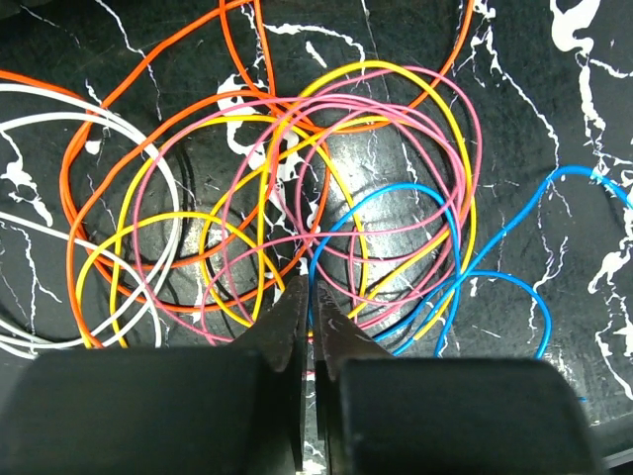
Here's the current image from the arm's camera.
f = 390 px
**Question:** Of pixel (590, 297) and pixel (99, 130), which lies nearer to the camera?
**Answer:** pixel (99, 130)

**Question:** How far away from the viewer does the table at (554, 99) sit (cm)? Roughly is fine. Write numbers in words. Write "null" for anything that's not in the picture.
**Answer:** fifteen centimetres

